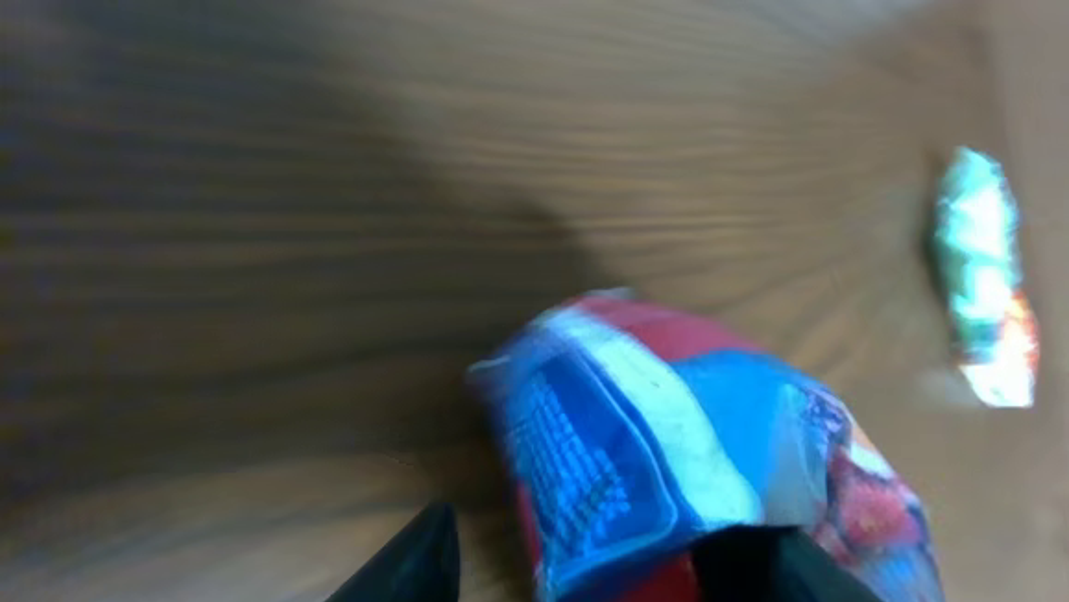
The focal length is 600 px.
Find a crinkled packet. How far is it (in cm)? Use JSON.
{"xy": [994, 325], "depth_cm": 42.3}
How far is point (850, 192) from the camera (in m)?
0.356
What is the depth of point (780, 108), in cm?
31.5
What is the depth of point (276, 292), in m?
0.141
